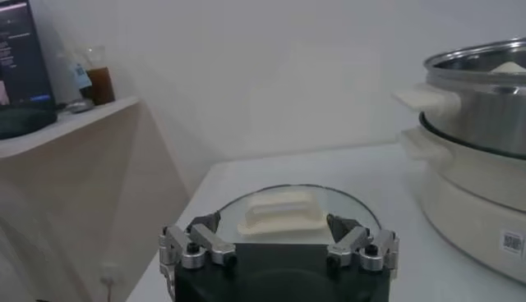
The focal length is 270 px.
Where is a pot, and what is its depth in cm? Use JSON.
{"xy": [470, 98], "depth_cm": 25.7}
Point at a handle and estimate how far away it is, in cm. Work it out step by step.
Pixel: (428, 100)
Opposite edges: (401, 91), (459, 109)
Apparent size = √((459 - 401)² + (109 - 91)²) = 61 px
Real size ≈ 6.9 cm
Depth = focal length · real size / apparent size = 270 · 6.9 / 61 = 30.5 cm
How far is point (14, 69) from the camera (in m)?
0.67
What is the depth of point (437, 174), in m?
0.34
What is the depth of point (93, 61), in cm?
61.7
